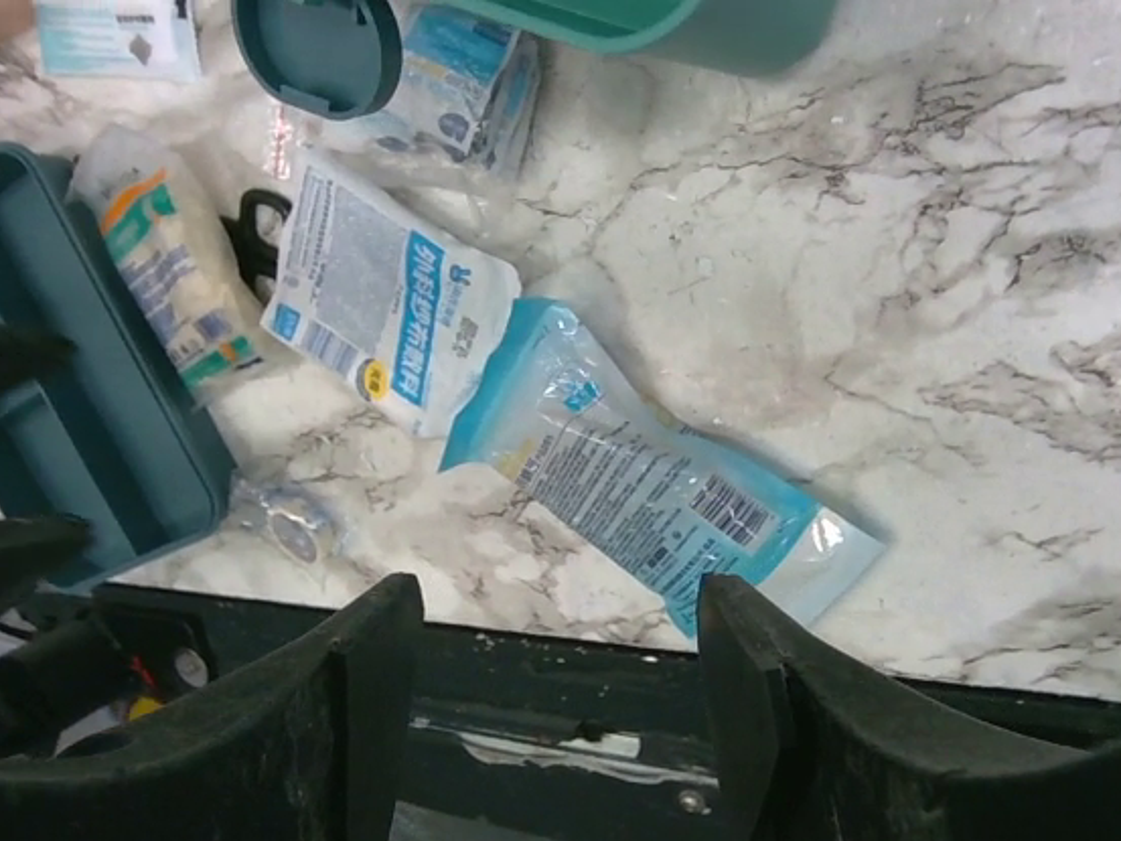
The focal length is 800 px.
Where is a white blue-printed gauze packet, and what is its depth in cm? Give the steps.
Pixel: (680, 507)
Opposite edges: (485, 374), (826, 605)
Size in pixels = √((826 − 485)² + (605 − 374)²) = 412 px
Actual size ≈ 15.8 cm
Distance = focal length × actual size ÷ size in pixels = 800 × 15.8 ÷ 412 = 30.7 cm
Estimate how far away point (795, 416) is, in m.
0.29
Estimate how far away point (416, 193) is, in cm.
31.7
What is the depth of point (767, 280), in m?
0.28
